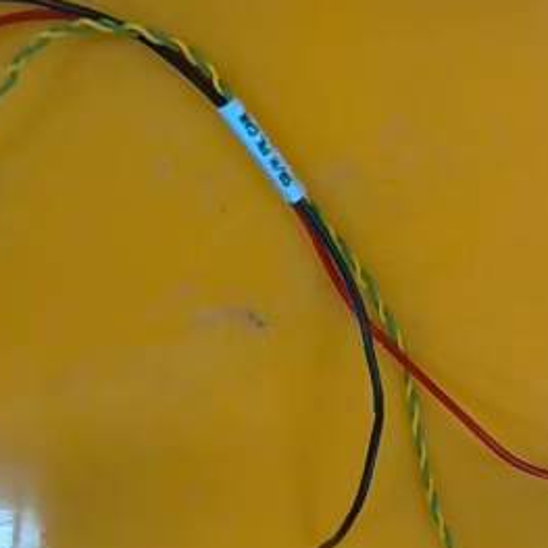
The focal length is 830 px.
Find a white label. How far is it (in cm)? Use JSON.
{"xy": [236, 117], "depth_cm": 16.5}
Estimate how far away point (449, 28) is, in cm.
16.5
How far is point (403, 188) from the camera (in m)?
0.173
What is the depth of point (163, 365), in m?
0.182
